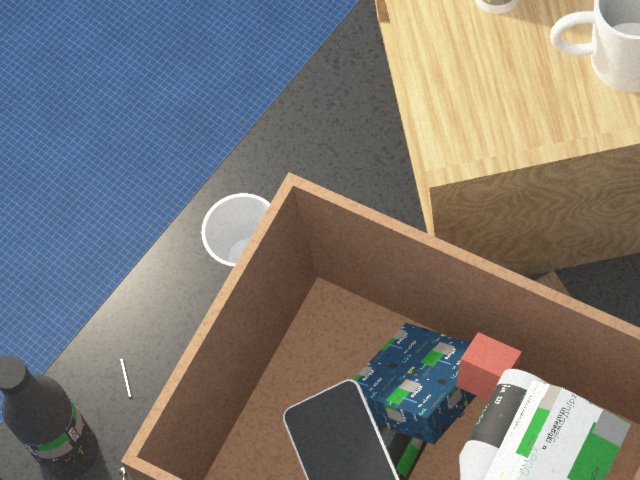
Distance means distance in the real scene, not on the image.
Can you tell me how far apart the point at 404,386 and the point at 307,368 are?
16.1 centimetres

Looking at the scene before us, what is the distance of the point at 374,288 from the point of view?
1.806 meters

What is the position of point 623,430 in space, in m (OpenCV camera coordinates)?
(0.246, 0.154, 1.511)

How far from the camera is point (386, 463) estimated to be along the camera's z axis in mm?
1663

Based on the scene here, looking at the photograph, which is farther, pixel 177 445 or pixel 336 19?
pixel 336 19

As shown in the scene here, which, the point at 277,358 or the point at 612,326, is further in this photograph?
the point at 277,358

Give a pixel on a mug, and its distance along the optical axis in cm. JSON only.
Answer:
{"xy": [607, 43], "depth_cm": 157.6}

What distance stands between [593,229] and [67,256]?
1.151 m

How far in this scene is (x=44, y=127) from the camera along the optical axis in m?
2.820

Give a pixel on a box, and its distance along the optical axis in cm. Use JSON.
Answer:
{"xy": [416, 383], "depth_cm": 169.1}

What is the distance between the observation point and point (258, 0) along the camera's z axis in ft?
9.420

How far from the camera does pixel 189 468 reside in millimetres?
1733

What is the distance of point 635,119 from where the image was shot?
1623 millimetres

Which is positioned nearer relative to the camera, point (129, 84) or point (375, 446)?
point (375, 446)

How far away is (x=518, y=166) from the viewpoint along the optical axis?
1616mm

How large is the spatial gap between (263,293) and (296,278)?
0.084m

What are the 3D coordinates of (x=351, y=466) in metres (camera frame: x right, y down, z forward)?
(0.028, 0.203, 1.671)

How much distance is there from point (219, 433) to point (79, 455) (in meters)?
0.134

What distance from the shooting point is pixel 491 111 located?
1.640 meters
